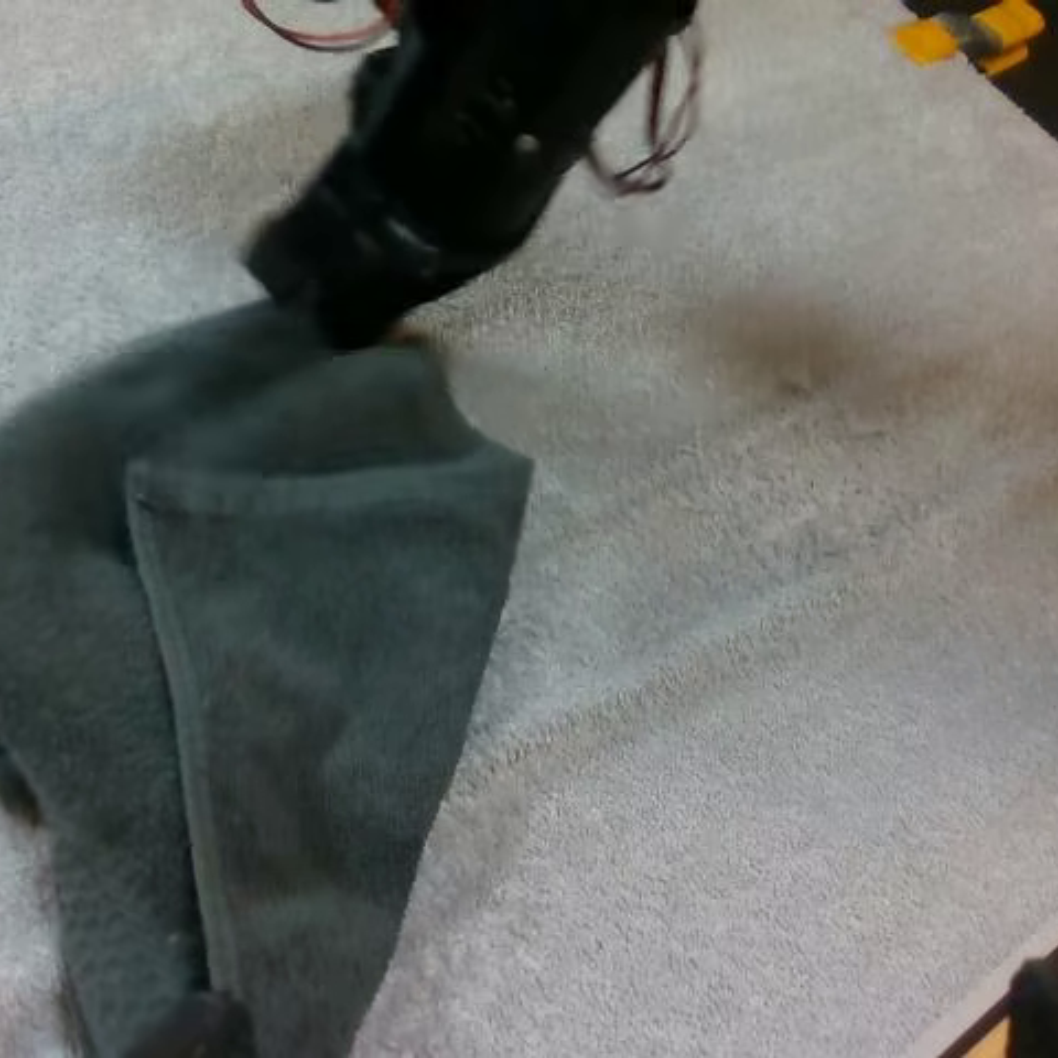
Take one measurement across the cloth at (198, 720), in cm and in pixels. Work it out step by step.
Actual size ≈ 17.2 cm
Edge pixels: (20, 812), (512, 560)
Size in pixels = sqrt((512 - 20)^2 + (812 - 560)^2) = 553 px
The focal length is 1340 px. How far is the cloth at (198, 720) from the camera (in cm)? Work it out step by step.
Distance = focal length * actual size / size in pixels = 1340 * 17.2 / 553 = 41.7 cm
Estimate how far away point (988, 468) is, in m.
0.55
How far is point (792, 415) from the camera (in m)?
0.54
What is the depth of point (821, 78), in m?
0.67
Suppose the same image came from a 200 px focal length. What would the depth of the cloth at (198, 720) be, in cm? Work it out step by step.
Distance = focal length * actual size / size in pixels = 200 * 17.2 / 553 = 6.2 cm
